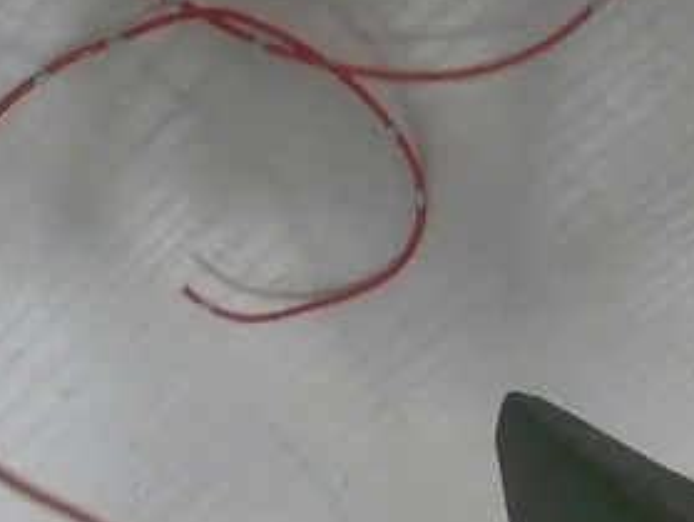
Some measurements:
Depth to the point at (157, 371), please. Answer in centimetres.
17.5 centimetres
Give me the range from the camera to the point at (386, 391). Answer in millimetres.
178 millimetres
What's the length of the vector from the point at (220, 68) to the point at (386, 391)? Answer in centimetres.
6.6 centimetres
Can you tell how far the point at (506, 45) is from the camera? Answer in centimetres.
15.0 centimetres
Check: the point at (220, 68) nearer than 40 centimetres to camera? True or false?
true
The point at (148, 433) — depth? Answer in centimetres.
18.1 centimetres
